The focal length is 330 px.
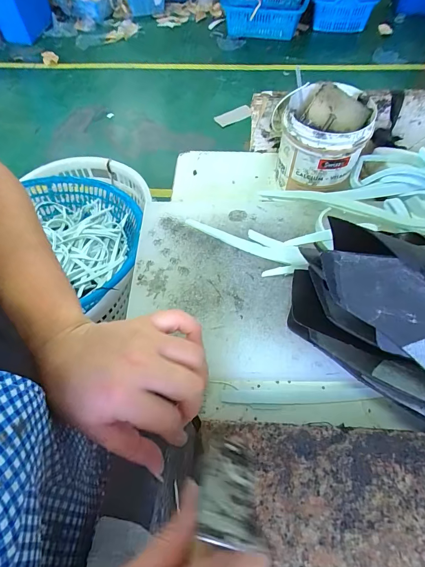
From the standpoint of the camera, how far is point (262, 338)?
0.290 metres

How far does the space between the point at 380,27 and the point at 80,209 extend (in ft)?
6.879

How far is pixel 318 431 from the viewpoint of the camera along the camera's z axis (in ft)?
0.837

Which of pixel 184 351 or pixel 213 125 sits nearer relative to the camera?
pixel 184 351

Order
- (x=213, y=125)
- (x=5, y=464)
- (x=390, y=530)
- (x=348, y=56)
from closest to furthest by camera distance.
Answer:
(x=5, y=464) < (x=390, y=530) < (x=213, y=125) < (x=348, y=56)

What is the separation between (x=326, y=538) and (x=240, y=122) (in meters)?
1.718

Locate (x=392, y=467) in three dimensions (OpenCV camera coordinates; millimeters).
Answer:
(133, 136, 241)

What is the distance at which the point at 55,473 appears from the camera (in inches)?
7.95

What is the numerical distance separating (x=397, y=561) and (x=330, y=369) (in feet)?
0.418

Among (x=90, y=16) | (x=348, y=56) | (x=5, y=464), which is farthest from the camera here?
(x=90, y=16)

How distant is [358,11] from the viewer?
200.2cm

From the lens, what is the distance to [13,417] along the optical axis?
16.3 centimetres

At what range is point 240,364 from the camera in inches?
10.96

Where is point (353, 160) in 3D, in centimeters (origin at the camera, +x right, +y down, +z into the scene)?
(15.8, -13.8, 36.7)

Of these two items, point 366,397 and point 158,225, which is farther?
point 158,225

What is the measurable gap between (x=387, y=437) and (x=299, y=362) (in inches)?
3.31

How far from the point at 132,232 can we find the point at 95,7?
6.617ft

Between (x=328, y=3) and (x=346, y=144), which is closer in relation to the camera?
(x=346, y=144)

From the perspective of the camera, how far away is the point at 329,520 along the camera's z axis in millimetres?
226

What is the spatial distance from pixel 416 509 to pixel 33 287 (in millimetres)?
318

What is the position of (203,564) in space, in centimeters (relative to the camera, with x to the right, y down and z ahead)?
(-0.4, 12.3, 14.3)

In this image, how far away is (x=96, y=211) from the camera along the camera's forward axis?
1050 millimetres

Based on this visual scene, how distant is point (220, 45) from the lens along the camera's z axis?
214.7 cm
